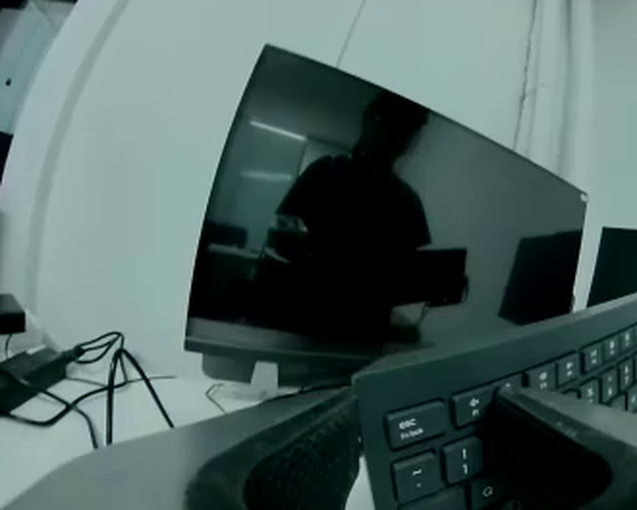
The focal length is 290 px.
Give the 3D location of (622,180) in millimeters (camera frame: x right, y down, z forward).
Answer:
(962, -259, 587)

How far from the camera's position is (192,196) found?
52.5 centimetres

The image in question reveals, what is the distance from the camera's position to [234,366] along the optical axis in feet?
1.437

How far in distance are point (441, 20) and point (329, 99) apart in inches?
21.66

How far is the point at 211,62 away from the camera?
51.0 cm

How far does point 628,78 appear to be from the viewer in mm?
558

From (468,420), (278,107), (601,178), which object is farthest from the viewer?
(601,178)

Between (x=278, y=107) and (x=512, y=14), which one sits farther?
(x=512, y=14)

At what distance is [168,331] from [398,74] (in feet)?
2.237

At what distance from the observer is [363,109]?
337 millimetres

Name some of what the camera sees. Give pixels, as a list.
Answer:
- keyboard (614, 350)

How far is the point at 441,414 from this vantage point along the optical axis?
0.254 feet

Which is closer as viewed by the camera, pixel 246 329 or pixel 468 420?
pixel 468 420

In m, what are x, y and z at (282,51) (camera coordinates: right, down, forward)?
(-0.057, -0.239, 0.321)

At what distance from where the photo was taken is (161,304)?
524mm

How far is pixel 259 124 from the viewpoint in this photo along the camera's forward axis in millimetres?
325

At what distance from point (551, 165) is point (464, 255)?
604mm

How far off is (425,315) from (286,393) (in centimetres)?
24.6
